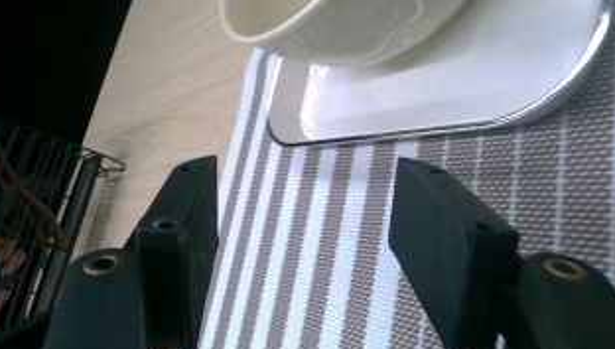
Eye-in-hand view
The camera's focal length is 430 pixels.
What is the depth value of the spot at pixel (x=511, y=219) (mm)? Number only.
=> 139
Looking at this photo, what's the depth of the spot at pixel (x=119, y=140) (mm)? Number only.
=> 508
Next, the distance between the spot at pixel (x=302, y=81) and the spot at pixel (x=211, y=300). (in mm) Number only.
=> 137
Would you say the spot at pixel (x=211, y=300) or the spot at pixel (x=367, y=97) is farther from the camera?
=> spot at pixel (x=211, y=300)
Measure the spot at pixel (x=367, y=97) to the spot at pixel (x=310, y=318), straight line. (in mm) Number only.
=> 102
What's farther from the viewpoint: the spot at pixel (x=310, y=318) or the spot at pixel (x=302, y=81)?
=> spot at pixel (x=302, y=81)
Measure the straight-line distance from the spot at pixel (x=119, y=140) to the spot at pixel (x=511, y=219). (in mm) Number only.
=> 476
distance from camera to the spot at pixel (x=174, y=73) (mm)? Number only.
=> 426
